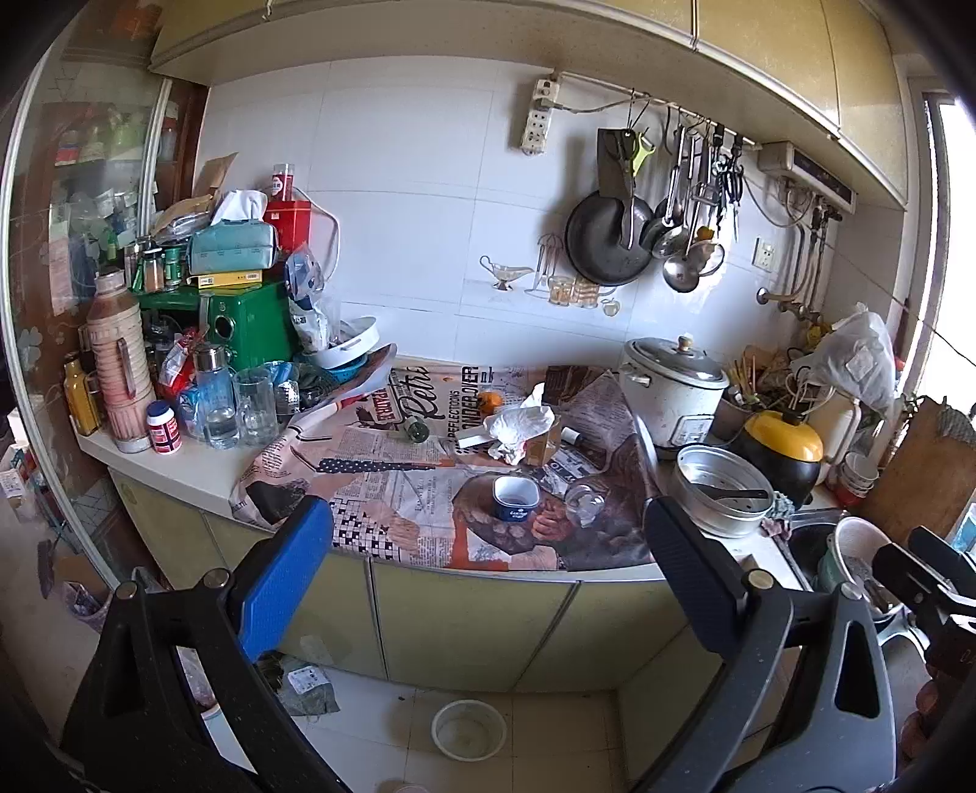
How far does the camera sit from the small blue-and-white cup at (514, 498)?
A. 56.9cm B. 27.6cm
A
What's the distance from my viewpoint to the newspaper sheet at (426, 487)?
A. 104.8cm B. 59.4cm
B
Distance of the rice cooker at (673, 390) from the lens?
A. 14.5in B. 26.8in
B
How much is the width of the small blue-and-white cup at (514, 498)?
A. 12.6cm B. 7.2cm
B
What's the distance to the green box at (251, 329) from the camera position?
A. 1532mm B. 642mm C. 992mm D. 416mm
B
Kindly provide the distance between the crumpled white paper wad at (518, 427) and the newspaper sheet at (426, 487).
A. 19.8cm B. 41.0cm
A
